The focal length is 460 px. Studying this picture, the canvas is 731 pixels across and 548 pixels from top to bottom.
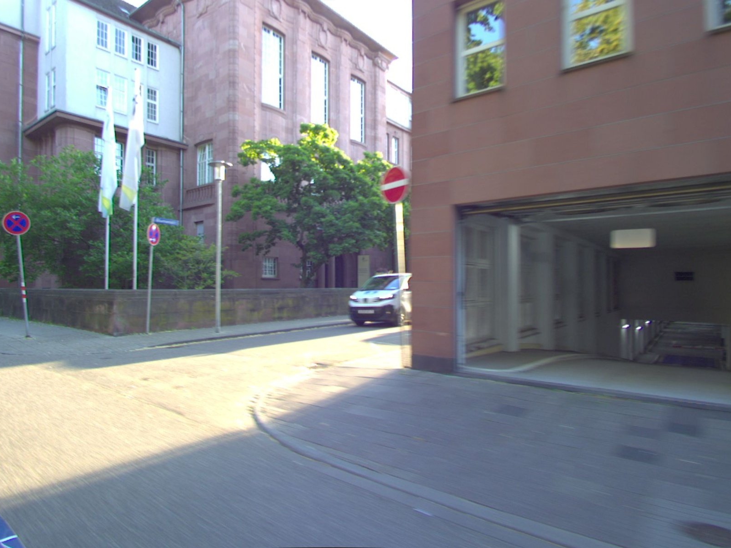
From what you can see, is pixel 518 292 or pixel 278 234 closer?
pixel 518 292

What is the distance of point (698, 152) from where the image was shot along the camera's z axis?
526 cm

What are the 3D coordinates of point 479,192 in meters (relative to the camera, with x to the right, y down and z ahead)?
(1.62, -1.13, 6.65)

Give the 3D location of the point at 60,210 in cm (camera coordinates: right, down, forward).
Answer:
(-1138, -231, 1624)

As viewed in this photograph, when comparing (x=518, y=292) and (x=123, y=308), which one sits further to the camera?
(x=123, y=308)

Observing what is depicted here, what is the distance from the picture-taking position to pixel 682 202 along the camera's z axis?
840cm

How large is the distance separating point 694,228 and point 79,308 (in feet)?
57.6

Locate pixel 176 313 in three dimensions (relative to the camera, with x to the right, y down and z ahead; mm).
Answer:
(-5700, 1173, 13328)

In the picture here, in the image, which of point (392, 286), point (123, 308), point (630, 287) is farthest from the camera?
point (630, 287)

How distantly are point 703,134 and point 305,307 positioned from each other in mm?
14454

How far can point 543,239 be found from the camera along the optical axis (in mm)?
12023

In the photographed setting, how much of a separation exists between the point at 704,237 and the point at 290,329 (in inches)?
528

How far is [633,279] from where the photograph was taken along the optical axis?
2412 centimetres

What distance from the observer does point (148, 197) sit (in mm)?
19638

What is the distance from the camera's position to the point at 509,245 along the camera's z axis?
31.2 feet

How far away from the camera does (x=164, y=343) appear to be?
11.2m

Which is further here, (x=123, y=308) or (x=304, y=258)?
(x=304, y=258)

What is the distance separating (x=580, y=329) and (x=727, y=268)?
12.4m

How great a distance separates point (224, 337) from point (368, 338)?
4056mm

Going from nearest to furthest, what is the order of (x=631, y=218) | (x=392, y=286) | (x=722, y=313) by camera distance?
(x=631, y=218), (x=392, y=286), (x=722, y=313)

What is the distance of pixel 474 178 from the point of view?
264 inches

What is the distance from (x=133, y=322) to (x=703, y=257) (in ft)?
80.6

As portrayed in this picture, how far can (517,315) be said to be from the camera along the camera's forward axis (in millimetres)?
9653
